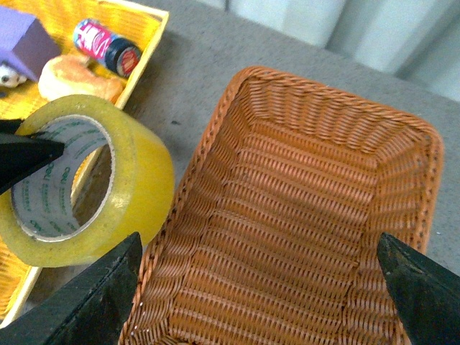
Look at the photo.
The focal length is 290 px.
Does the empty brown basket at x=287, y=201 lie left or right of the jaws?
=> Should be right.
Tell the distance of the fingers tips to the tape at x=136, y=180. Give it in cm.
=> Estimated at 9.6 centimeters.
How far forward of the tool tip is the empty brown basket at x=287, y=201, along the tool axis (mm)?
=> Something like 201 millimeters.
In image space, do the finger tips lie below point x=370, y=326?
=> No.
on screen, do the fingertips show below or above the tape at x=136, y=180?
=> The fingertips appear below the tape at x=136, y=180 in the camera image.
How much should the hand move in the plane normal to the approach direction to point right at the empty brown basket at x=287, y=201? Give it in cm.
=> Shift 5.9 centimeters to the right and 12.5 centimeters down.
